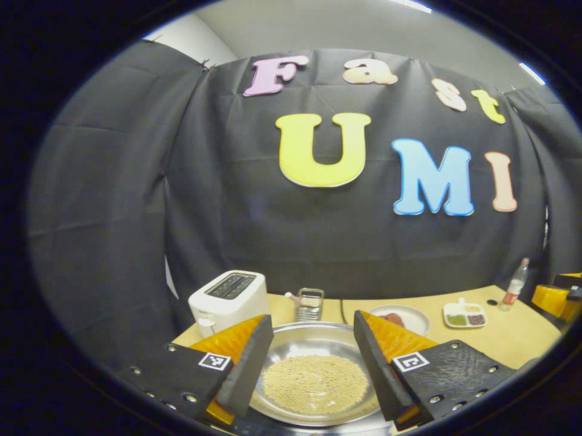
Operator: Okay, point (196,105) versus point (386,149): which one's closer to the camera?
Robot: point (386,149)
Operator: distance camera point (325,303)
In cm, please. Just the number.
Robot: 64.8
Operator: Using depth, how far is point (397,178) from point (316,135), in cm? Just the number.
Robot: 35.2
